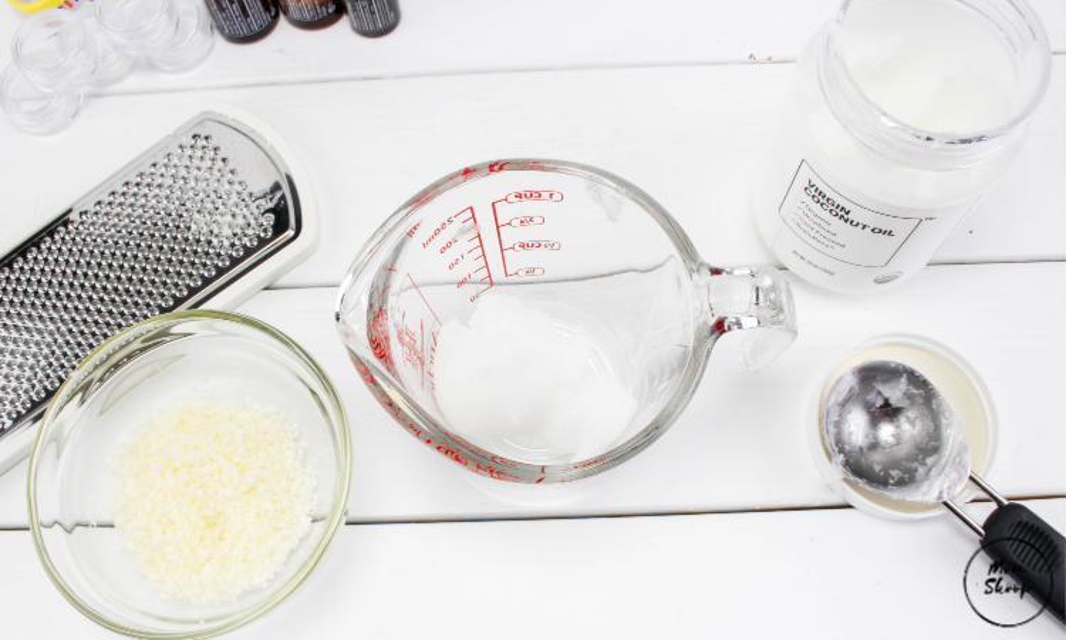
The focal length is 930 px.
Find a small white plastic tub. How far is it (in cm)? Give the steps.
Pixel: (948, 387)
Opposite edges: (820, 472), (978, 376)
Apparent span = √((978 − 820)² + (472 − 376)²) = 185 px
True span ≈ 5.8 cm
Distance = focal length × true span / apparent span = 930 × 5.8 / 185 = 29.2 cm
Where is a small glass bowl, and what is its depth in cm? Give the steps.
Pixel: (142, 390)
Opposite edges: (60, 589), (284, 336)
Apparent span = √((284 − 60)² + (589 − 336)²) = 338 px
True span ≈ 10.6 cm
Distance = focal length × true span / apparent span = 930 × 10.6 / 338 = 29.2 cm
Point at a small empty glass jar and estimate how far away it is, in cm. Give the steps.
Pixel: (54, 51)
Opposite edges: (22, 24), (88, 77)
Apparent span = √((88 − 22)² + (77 − 24)²) = 85 px
True span ≈ 3.0 cm
Distance = focal length × true span / apparent span = 930 × 3.0 / 85 = 32.8 cm
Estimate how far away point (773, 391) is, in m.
0.295
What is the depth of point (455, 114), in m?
0.328
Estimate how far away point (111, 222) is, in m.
0.311
